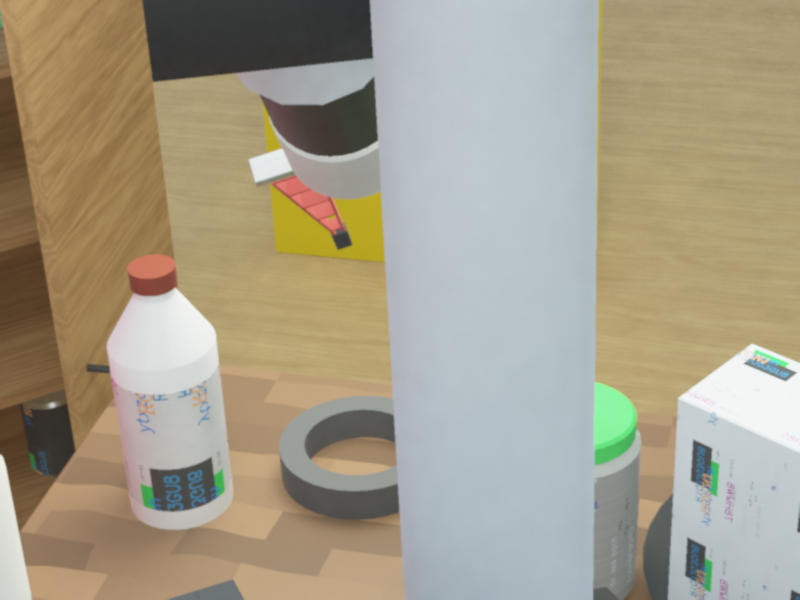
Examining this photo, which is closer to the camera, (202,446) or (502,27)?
(502,27)

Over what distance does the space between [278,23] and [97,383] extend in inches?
45.12

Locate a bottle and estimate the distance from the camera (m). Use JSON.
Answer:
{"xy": [169, 403], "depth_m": 1.092}

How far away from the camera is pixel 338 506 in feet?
3.746

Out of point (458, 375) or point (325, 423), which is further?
point (325, 423)

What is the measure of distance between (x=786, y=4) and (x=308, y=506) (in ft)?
9.939

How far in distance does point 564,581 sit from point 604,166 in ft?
8.557

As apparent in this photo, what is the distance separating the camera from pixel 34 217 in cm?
190.3

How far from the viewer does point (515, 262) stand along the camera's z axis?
624mm

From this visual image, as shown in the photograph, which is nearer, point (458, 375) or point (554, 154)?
point (554, 154)

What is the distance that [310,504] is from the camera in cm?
115.3

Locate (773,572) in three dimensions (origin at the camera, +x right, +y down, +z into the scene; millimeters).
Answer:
(167, 122, 773)

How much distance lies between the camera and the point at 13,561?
824mm

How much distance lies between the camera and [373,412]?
1213 mm

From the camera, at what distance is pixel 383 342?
2771 millimetres

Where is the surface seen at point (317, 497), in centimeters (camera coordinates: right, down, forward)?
(-5.5, 13.1, 114.5)

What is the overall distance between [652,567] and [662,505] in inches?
2.43

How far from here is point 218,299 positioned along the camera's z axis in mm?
2906
